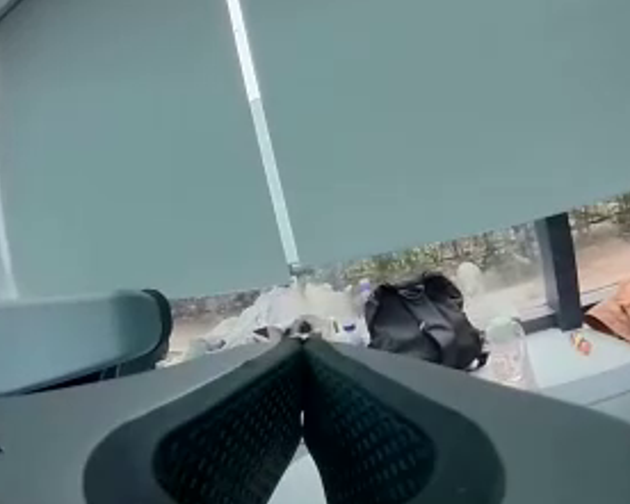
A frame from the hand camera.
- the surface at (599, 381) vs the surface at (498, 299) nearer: surface at (599, 381)
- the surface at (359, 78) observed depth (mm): 958
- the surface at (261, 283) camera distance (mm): 1193
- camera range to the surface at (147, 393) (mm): 79
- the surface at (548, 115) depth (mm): 848
